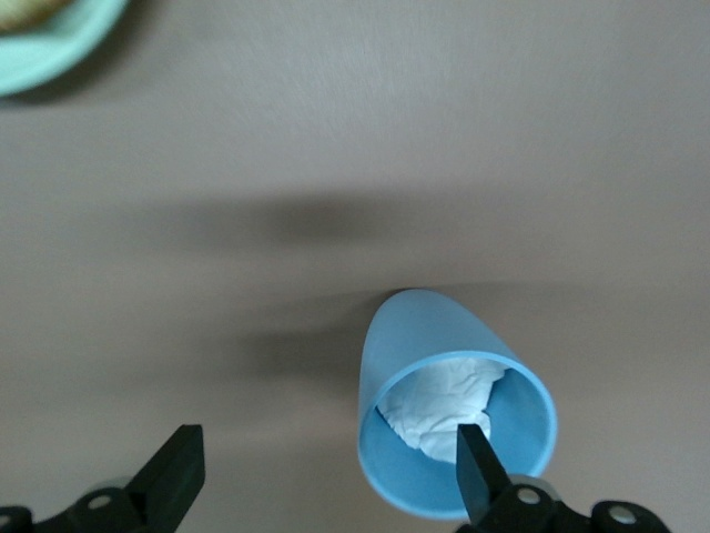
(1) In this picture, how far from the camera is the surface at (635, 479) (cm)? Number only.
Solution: 31.4
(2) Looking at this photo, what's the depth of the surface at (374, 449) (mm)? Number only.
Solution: 189
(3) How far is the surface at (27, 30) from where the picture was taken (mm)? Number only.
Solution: 196
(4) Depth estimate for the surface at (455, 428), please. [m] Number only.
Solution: 0.212
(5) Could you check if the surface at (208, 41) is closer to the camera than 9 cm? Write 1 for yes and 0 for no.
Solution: 0
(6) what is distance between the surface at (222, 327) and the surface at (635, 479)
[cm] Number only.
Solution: 31.5
